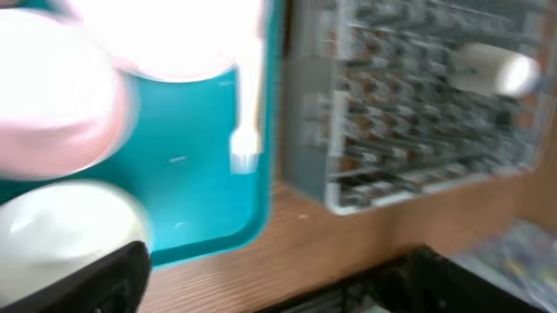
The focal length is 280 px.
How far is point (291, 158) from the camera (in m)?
0.35
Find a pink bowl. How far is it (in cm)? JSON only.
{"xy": [52, 113], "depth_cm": 24.3}
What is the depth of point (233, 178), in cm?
34.4
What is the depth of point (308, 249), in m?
0.44
